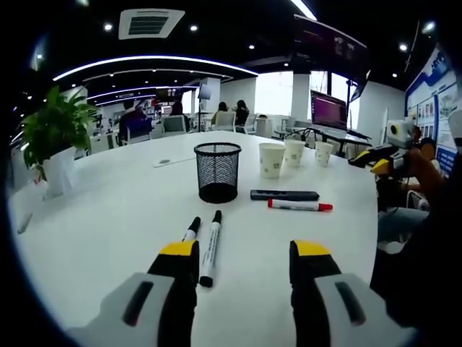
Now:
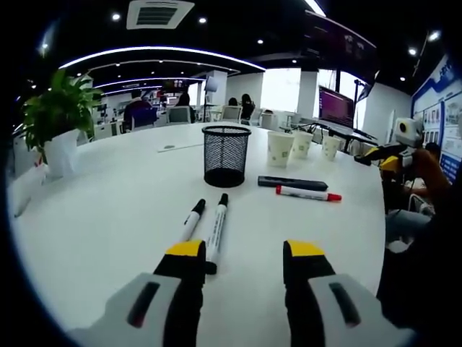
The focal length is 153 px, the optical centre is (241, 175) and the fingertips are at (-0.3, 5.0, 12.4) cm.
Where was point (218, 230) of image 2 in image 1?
[212, 247]
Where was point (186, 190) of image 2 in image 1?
[182, 206]
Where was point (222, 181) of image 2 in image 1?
[216, 196]
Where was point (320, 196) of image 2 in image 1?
[311, 206]
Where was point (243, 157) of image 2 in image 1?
[235, 173]
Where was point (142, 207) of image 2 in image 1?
[142, 226]
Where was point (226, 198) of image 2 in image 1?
[220, 215]
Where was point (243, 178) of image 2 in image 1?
[236, 192]
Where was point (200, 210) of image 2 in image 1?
[195, 227]
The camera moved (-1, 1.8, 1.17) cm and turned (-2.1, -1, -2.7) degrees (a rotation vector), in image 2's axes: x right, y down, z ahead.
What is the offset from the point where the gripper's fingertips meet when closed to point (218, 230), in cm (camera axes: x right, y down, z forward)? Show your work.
Same point in image 1: (212, 247)
Lens distortion: small
Without the rotation = (212, 247) rotated by (2.1, 1, 2.7) degrees = (212, 239)
Disparity in y = 239 - 230 = 9 px, too small to triangulate
Depth ~ 16.7 cm
Right of the camera ~ -2.7 cm
Down from the camera ~ 6.3 cm
From the fingertips = (right, down, depth) - fingertips = (-2.7, 6.3, 16.7) - (-0.3, 5.0, 12.4) = (-2.4, 1.3, 4.3) cm
Would the fingertips close on that exact spot? no
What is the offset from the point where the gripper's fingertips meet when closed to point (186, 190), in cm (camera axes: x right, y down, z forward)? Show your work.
Same point in image 1: (182, 206)
Lens distortion: small
Without the rotation = (182, 206) rotated by (2.1, 1, 2.7) degrees = (184, 197)
Disparity in y = 197 - 190 = 7 px, too small to triangulate
Depth ~ 25.5 cm
Right of the camera ~ -9.6 cm
Down from the camera ~ 2.6 cm
From the fingertips = (right, down, depth) - fingertips = (-9.6, 2.6, 25.5) - (-0.3, 5.0, 12.4) = (-9.3, -2.4, 13.1) cm
Would the fingertips close on that exact spot? no
